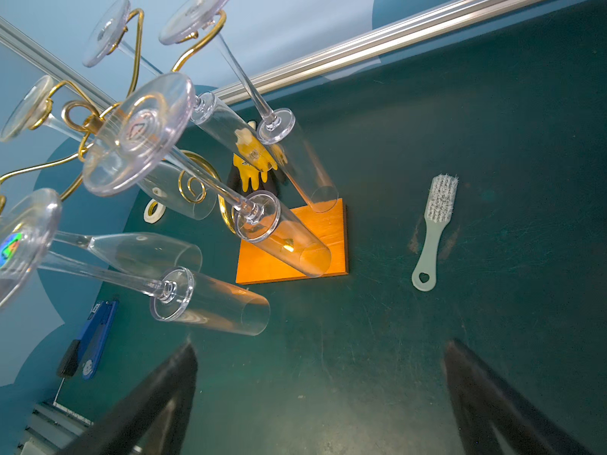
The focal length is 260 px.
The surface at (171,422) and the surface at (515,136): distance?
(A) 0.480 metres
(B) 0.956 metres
A
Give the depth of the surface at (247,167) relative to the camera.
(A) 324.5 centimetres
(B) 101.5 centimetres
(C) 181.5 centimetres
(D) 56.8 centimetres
D
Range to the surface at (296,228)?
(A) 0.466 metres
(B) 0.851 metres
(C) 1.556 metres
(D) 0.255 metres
D
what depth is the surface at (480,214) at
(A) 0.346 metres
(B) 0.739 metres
A
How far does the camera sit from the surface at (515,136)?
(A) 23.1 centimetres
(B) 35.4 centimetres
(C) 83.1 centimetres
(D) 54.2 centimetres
B
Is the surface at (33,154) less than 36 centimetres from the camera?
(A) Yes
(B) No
B
